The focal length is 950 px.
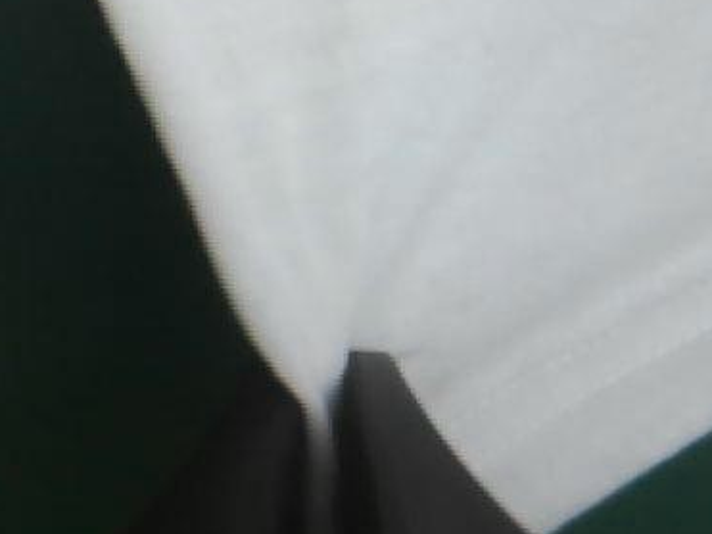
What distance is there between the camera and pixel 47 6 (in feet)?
0.432

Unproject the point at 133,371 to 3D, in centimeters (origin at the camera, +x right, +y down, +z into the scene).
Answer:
(-3.5, 1.7, 15.2)

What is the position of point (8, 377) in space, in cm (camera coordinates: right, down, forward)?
(-5.4, 1.7, 14.8)

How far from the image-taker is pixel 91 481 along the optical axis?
157 millimetres

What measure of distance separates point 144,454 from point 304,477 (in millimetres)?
57

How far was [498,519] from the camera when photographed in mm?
83

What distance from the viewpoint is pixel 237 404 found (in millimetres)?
102

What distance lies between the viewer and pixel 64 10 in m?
0.133

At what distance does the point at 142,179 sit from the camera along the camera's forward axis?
0.469ft

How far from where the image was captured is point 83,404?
15.2 cm

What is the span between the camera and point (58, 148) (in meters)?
0.139

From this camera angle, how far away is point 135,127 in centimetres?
14.0

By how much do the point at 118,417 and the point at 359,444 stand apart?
0.228 feet

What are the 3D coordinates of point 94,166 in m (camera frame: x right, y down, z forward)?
(-0.039, -0.015, 0.141)
